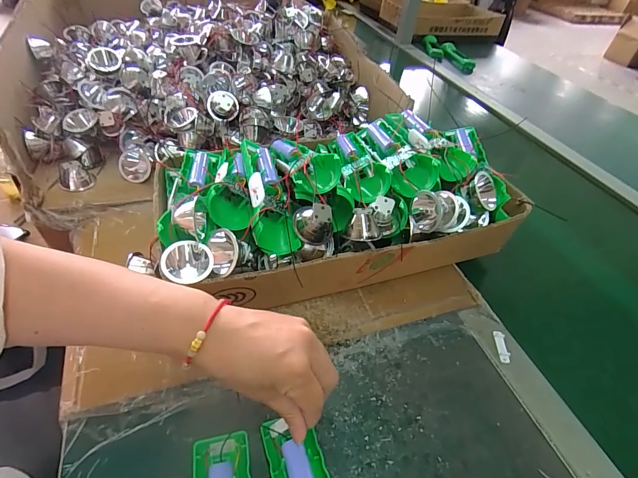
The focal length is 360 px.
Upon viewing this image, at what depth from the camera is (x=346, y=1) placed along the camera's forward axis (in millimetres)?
1209

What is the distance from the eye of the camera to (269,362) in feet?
0.796

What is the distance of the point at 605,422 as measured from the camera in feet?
1.304

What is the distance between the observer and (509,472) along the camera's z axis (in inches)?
11.71

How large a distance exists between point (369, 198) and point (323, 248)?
0.077 metres

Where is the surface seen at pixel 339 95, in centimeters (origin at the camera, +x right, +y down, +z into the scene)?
(3.3, -22.8, 57.6)

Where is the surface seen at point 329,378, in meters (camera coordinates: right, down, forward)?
(0.008, 0.105, 0.273)

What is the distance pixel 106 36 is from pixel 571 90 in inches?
85.96

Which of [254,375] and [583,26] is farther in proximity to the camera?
[583,26]

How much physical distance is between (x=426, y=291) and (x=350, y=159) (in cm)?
17.9

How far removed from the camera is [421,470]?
0.978 ft

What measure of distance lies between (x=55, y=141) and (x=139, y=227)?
0.165 m

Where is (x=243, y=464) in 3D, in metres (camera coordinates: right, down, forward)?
(-0.058, 0.176, 0.283)

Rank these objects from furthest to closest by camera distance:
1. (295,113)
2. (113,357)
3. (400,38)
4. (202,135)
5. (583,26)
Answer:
(583,26), (400,38), (295,113), (202,135), (113,357)

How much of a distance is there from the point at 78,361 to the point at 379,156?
1.231 ft

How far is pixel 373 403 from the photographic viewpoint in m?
0.336

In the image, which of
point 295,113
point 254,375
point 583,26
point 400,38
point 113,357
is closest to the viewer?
point 254,375

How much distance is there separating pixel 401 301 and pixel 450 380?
0.094 meters

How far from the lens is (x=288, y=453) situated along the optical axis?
0.279m

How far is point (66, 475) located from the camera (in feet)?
0.914

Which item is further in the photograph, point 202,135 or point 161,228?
point 202,135

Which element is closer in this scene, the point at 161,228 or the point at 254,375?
the point at 254,375

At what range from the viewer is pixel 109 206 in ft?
1.519
